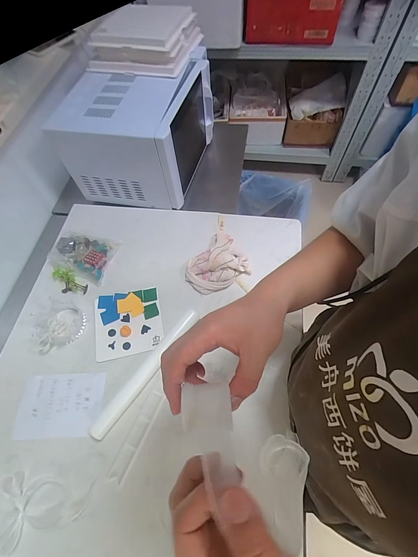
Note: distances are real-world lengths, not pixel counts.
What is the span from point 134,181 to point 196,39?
489 millimetres

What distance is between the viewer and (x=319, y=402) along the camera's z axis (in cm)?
32.4

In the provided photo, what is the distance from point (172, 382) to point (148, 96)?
0.83m

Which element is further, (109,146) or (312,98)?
(312,98)

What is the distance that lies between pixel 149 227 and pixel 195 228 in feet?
0.45

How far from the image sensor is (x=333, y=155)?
5.686ft

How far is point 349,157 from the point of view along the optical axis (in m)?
1.73

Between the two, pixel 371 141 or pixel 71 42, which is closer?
pixel 71 42

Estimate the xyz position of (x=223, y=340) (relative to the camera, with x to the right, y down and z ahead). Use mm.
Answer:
(14, 59, 253)

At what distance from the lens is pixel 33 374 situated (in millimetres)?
631

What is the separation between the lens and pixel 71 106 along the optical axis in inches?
28.52

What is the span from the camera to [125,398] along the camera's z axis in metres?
0.59

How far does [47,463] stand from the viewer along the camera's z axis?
21.13 inches

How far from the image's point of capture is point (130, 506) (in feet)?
1.64

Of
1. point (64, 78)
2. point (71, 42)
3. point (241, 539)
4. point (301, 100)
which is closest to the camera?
point (241, 539)

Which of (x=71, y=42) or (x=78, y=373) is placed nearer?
(x=78, y=373)

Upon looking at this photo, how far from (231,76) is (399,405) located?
190.7 cm

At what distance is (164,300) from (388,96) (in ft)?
5.26

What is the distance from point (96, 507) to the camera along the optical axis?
0.50 m

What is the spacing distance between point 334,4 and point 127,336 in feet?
4.81

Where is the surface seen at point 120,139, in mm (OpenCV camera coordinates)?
(-218, -343, 656)

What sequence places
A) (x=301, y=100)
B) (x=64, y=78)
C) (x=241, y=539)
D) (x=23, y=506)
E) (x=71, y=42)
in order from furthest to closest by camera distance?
1. (x=301, y=100)
2. (x=71, y=42)
3. (x=64, y=78)
4. (x=23, y=506)
5. (x=241, y=539)

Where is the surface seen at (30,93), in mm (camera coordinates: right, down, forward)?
(-497, -516, 740)
